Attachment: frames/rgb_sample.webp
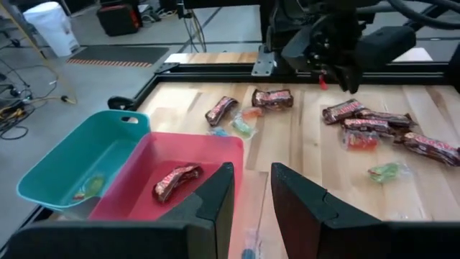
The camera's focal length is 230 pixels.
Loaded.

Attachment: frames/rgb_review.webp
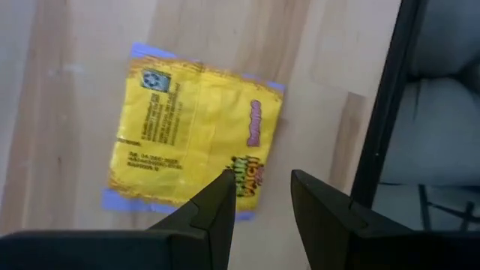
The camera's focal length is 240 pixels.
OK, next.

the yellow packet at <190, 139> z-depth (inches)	4.8
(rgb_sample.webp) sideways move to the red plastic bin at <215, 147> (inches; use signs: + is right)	-1.6
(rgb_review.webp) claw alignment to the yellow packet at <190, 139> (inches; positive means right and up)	(-1.4, +0.5)
